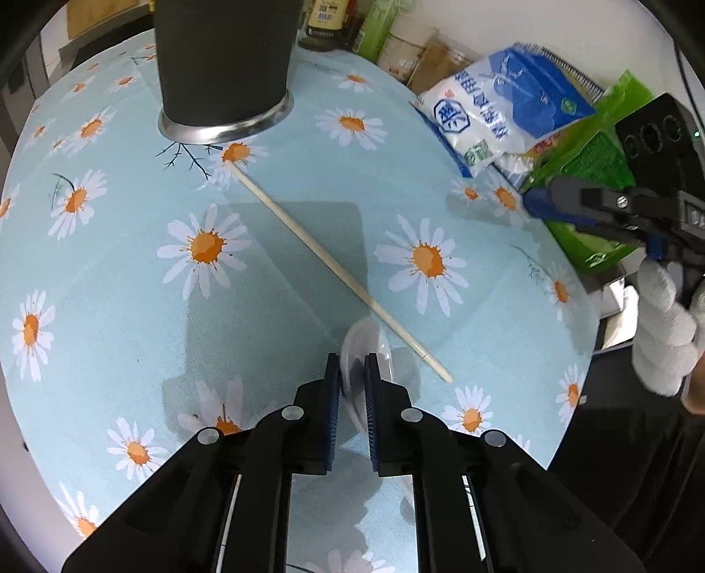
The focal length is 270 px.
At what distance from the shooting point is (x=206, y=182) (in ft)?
0.469

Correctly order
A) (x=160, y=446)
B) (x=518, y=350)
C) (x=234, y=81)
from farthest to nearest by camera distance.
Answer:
1. (x=518, y=350)
2. (x=234, y=81)
3. (x=160, y=446)

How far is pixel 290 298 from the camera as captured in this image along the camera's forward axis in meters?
0.136

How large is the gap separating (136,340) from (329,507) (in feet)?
0.418

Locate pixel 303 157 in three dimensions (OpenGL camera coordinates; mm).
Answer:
(-35, 95, -169)

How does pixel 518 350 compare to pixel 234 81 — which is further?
pixel 518 350

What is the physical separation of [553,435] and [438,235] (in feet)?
0.611

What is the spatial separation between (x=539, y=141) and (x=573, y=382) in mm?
227

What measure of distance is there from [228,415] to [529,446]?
19.7cm

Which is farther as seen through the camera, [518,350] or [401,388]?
[518,350]

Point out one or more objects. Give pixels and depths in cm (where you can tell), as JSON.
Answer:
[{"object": "clear plastic spoon", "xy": [367, 342]}, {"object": "daisy-print counter", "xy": [131, 264], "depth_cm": 11.4}, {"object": "black metal-based utensil holder", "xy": [223, 66]}, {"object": "pale wooden chopstick", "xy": [335, 269], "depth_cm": 14.8}]

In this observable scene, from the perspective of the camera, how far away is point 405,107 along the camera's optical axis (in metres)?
0.231

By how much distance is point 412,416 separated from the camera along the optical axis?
0.077 metres

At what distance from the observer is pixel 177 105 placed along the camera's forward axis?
0.414ft

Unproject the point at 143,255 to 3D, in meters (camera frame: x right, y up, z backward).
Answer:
(-0.118, 0.022, -0.118)

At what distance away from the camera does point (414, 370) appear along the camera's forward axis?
0.141 metres

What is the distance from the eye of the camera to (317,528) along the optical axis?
0.098m

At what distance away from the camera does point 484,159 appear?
212mm
